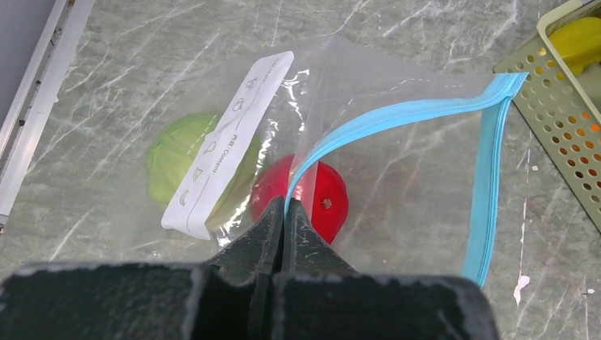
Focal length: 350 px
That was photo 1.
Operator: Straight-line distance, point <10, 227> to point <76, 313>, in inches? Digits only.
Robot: 14.7
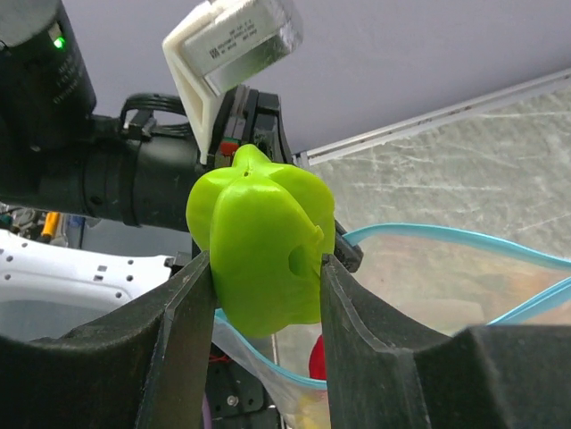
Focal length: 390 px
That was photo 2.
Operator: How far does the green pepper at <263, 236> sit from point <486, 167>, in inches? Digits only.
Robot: 18.7
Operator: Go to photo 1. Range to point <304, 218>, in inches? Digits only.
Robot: 4.6
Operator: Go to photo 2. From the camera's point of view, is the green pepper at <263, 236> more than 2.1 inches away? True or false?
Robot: true
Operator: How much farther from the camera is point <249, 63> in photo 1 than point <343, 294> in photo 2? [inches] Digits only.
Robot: 10.6
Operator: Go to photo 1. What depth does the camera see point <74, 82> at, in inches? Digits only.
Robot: 13.5
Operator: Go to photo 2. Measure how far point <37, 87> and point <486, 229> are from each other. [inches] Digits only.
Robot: 18.4
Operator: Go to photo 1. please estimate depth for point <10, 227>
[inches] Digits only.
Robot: 12.3
